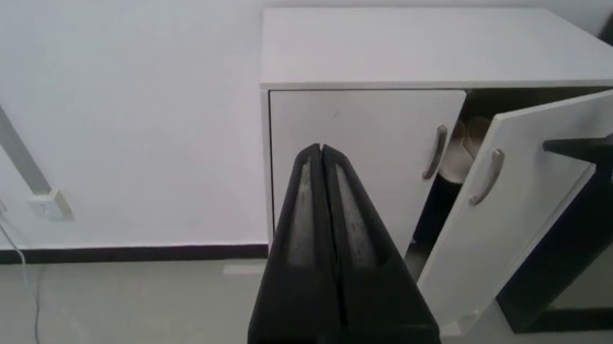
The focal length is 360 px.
If I'm looking through this camera, how far away is point <502, 11>? (Unit: m) Return JSON.

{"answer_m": 0.608}

How far does the camera sit from the cabinet @ <423, 46>? (Unit: m) Return JSON.

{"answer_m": 0.476}

I want to know how far point <78, 132> is from the cabinet @ <423, 46>. (Unit: m) Return JSON.

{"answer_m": 0.667}

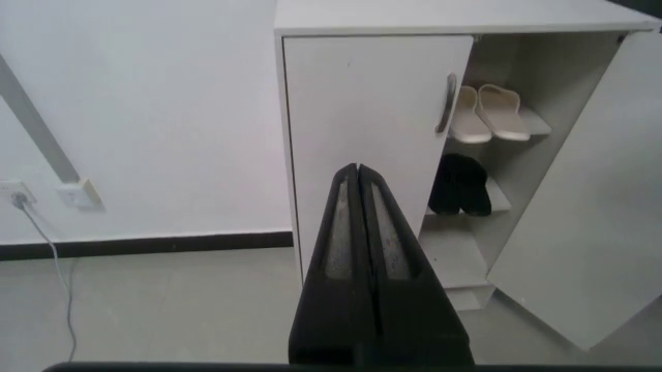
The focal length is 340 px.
If I'm looking through this camera, how far away is point <636, 131>? (Unit: m) Return JSON.

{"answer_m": 0.478}

How far does the camera sit from the open door @ <590, 226>? (Unit: m) Return JSON.

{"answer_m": 0.582}

I want to know how far the open door @ <590, 226> is from point <636, 131>. (Unit: m) Return JSON.

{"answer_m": 0.179}

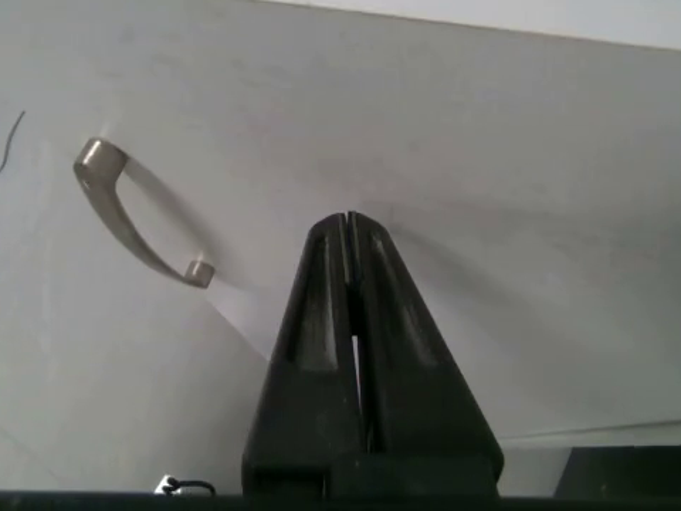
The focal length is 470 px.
If I'm looking through this camera, how far away is point <37, 189>? (Unit: m) Return JSON.

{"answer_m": 0.939}

How far does the camera sit from point <53, 183>? (Unit: m) Return JSON.

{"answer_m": 0.941}

I want to know how far point <14, 312> is from point <37, 351>. (Unit: m) Return JSON.

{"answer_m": 0.093}

